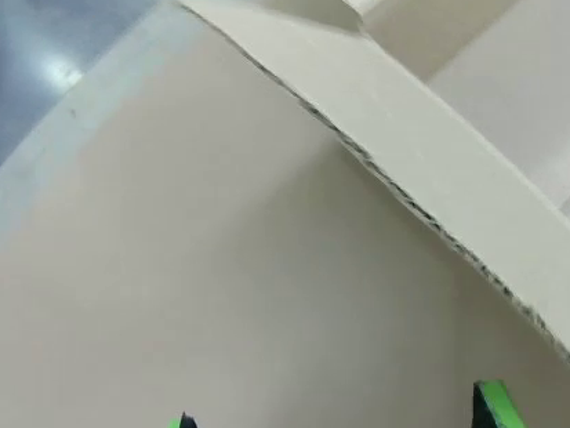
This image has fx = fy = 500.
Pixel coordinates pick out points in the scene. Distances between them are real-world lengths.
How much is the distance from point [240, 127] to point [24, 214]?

206 millimeters

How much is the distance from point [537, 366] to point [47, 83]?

1793 millimeters

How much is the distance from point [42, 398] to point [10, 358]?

48 millimeters

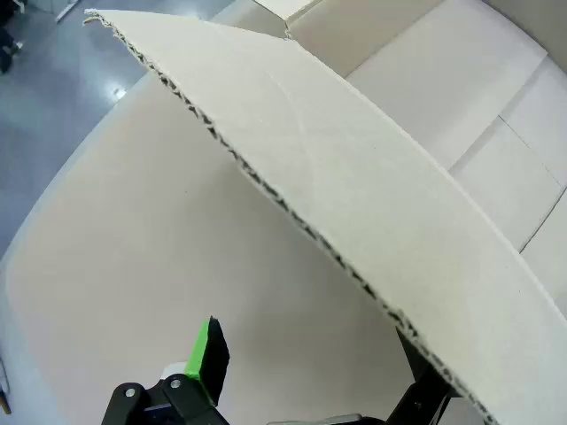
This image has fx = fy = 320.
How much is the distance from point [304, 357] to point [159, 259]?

157 millimeters

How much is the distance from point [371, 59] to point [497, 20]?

168 millimeters

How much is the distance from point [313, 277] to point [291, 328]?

46 millimeters

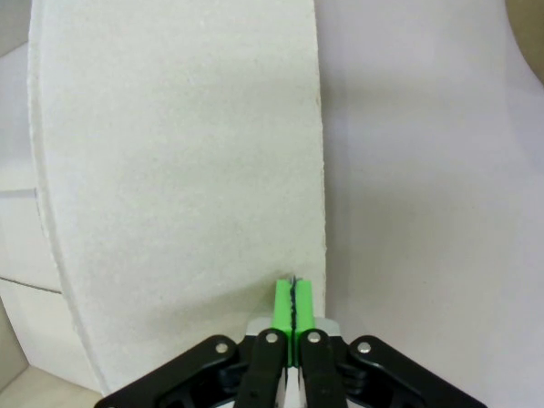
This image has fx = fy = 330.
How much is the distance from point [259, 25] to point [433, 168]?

121 millimeters

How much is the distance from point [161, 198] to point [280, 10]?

93 millimeters

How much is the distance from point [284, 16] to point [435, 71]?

91 millimeters

